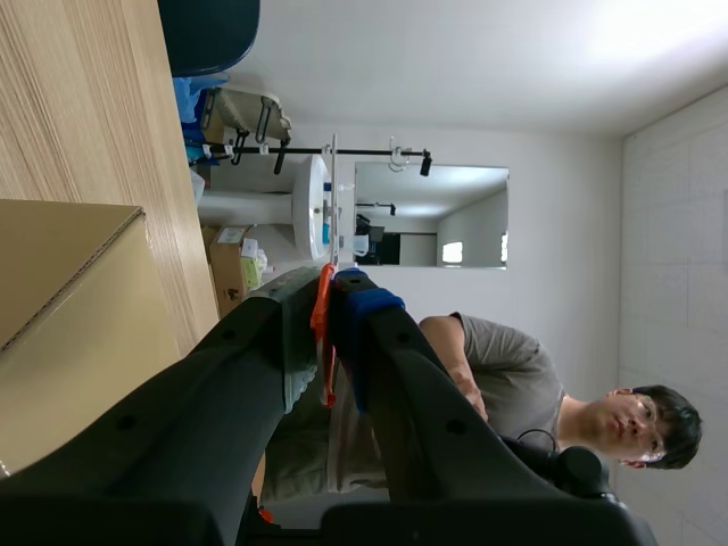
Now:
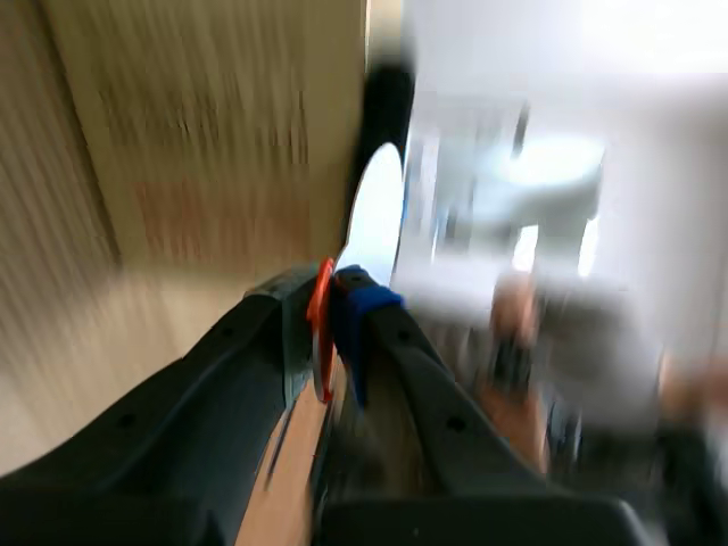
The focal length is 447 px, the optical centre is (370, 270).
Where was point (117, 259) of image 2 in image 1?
out of view
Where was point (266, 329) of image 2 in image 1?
on the gripper
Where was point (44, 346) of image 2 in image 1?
out of view
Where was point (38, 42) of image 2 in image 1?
out of view
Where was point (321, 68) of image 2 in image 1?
out of view
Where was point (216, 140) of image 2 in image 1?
out of view
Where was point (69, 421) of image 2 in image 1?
out of view
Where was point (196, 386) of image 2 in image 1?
on the gripper
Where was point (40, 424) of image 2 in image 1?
out of view
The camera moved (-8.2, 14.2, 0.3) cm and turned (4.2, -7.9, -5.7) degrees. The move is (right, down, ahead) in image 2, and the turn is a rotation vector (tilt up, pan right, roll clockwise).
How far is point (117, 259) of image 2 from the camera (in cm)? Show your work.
In image 1: out of view, so can't triangulate
Depth by eye ≈ 18.5 cm
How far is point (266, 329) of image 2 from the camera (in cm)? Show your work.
In image 1: it moves with the camera, so can't triangulate
Depth by eye ≈ 8.7 cm
